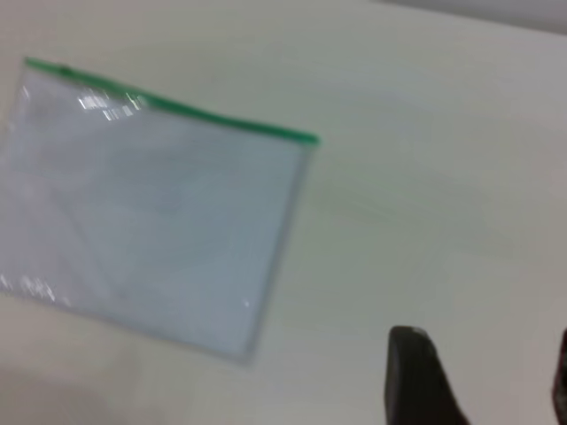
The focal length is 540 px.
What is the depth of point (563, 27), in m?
0.598
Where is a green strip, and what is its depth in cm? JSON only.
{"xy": [81, 77], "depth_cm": 59.6}
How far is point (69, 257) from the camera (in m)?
0.526
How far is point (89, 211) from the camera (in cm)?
54.5
